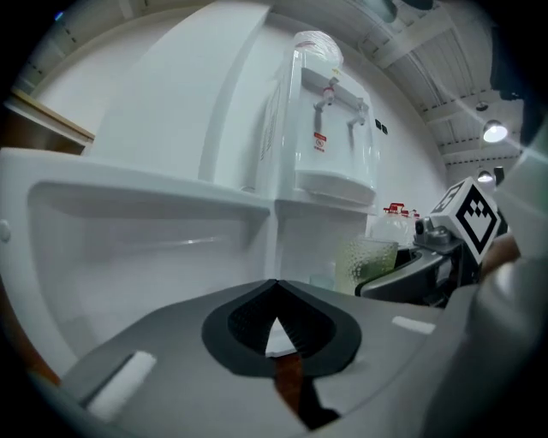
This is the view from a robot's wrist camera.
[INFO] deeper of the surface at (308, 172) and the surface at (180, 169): The surface at (180, 169)
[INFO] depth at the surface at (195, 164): 329 millimetres
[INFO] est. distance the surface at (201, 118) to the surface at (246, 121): 345 millimetres
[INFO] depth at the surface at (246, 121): 590 millimetres
